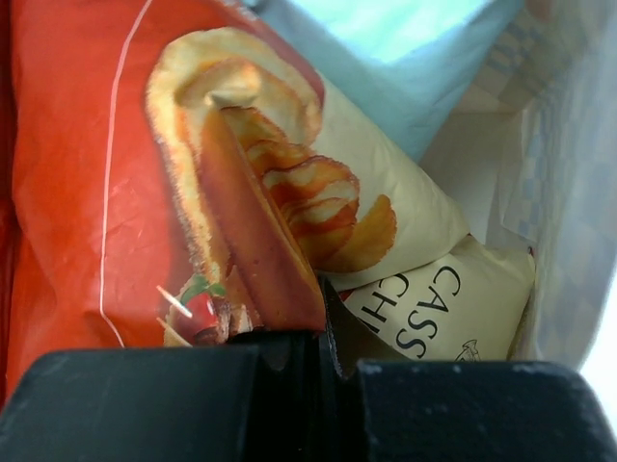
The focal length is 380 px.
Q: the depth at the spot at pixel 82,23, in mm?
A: 94 millimeters
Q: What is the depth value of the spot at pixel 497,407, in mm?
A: 30 millimeters
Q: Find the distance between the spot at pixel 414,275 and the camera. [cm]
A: 14.2 centimeters
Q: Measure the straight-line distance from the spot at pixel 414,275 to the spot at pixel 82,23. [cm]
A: 12.6 centimeters
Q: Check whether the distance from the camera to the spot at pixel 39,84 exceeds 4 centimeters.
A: Yes
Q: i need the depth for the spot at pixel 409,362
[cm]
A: 3.3 centimeters
